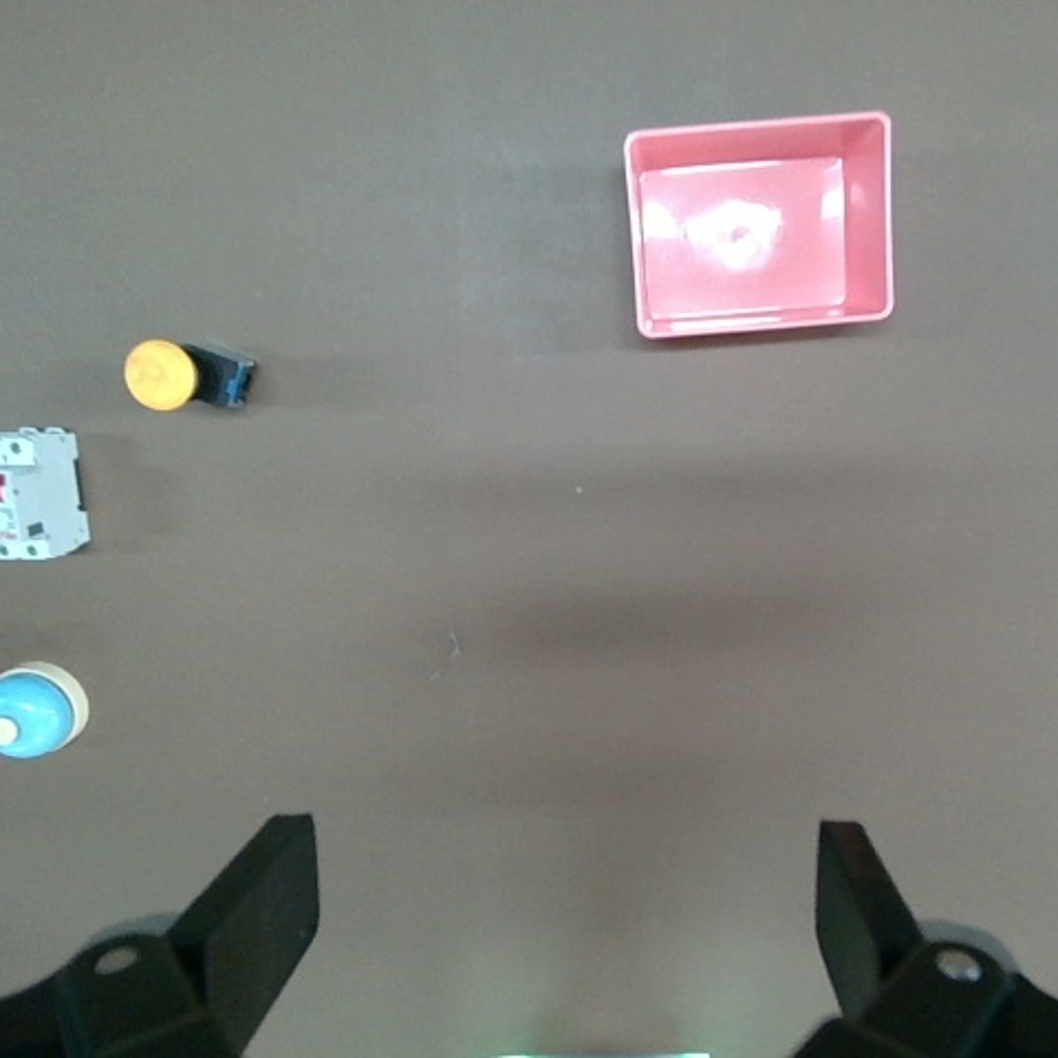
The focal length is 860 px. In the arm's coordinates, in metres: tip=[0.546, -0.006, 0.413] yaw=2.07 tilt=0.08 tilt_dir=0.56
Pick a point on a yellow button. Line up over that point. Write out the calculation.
Yellow button: at (164, 375)
Going straight down, the gripper lands at: (605, 498)
Error right in the image: about -0.243 m
Error up in the image: about 0.087 m
Image right, in the arm's axes = (cos(yaw), sin(yaw)) = (cos(2.07), sin(2.07)) = (-0.479, 0.878)
Image up, in the arm's axes = (-sin(yaw), cos(yaw)) = (-0.878, -0.479)
Move = error right * image right + error up * image up = -0.243 * (-0.479, 0.878) + 0.087 * (-0.878, -0.479) = (0.040, -0.255) m
Goal = tip + move = (0.546, -0.006) + (0.040, -0.255) = (0.586, -0.261) m
Distance to move = sqrt(0.040^2 + (-0.255)^2) = 0.258 m
Already lined up (within 0.02 m)? 0.258 >= 0.02, so no
